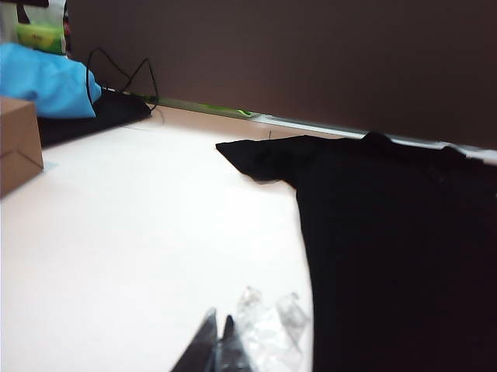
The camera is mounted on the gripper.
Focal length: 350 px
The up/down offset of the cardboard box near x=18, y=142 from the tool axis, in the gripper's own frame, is 7 cm down.
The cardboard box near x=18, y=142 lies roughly 41 cm from the fingertips.
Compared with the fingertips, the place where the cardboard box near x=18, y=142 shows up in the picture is higher.
